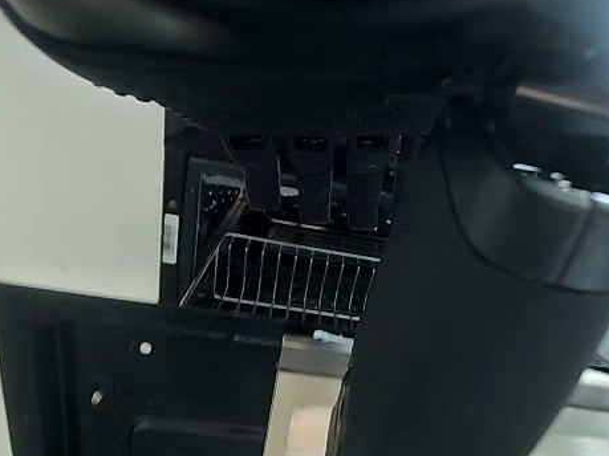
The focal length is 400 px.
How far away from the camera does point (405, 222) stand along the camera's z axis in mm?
68

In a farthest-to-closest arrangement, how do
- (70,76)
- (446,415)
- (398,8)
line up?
1. (70,76)
2. (446,415)
3. (398,8)

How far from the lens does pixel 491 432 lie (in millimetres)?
71

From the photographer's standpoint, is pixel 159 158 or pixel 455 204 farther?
pixel 159 158

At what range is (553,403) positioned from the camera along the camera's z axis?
2.65 inches

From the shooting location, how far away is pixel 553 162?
0.057 meters

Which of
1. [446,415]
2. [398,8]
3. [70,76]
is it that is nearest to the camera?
[398,8]

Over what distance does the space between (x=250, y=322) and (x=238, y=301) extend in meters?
0.284

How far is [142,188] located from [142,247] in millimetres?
73

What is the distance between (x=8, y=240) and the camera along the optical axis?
1.624 feet

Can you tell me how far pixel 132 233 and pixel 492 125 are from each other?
484mm

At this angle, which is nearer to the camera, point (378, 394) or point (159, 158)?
point (378, 394)

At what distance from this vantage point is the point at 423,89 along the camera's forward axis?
0.058m

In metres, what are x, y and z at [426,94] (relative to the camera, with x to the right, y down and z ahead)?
(0.019, -0.021, 0.060)

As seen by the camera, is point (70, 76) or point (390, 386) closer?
point (390, 386)

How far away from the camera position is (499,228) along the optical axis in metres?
0.055

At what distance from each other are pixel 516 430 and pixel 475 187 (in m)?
0.046

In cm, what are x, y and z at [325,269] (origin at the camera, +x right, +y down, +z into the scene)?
(2.8, 5.5, 52.6)

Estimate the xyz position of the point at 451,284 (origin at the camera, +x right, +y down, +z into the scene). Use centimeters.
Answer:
(2.3, 0.9, 6.3)

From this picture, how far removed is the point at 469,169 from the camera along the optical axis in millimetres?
56

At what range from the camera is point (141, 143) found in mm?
439

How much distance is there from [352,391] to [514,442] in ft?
0.105

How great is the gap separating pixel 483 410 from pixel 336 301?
477 millimetres
